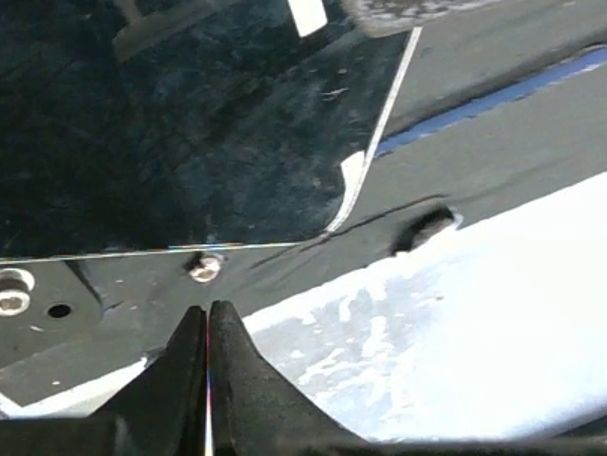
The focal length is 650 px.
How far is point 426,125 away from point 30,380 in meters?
0.142

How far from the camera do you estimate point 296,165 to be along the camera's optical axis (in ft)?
0.495

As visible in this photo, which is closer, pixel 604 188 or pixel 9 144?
pixel 9 144

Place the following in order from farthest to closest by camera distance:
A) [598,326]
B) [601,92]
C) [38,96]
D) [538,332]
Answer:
[598,326], [538,332], [601,92], [38,96]

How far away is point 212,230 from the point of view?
0.154 metres

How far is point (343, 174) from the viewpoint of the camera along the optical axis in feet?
0.523

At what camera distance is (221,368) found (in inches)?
4.04

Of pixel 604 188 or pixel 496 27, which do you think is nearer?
pixel 496 27

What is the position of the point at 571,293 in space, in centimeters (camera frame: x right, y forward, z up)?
(11.4, 29.6, -2.8)

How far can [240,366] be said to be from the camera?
10.4cm

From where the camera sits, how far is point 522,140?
0.194 meters

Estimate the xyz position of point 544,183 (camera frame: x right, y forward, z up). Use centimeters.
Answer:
(7.5, 21.6, 1.4)

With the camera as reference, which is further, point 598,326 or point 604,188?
point 598,326

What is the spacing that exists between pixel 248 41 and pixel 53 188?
1.94 inches

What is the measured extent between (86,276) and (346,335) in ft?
0.376

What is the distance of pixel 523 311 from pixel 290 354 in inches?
4.29

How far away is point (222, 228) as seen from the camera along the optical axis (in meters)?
0.154

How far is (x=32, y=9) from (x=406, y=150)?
0.105m

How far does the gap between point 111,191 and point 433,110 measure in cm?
8.8

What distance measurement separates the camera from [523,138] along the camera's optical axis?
0.634 ft

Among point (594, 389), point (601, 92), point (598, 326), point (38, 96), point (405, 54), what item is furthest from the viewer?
point (594, 389)

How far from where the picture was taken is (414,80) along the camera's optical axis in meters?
0.166

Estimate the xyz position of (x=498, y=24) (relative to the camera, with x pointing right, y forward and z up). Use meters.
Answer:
(0.045, 0.161, 0.048)
